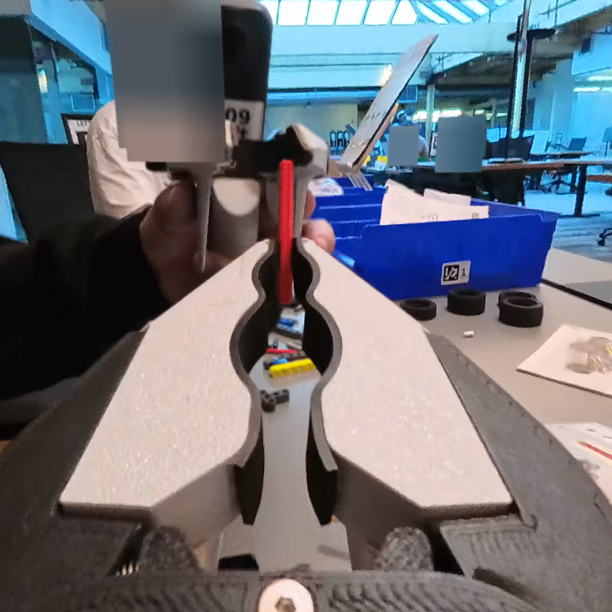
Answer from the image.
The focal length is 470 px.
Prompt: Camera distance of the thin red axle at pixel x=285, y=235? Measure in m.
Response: 0.137m

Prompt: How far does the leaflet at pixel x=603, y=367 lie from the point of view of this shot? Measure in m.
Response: 0.420m

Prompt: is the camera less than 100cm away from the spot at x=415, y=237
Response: yes

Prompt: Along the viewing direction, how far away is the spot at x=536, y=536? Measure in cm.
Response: 6.3cm

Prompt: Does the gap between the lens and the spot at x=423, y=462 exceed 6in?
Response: no

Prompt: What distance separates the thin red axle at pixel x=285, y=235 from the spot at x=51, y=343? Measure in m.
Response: 0.239m

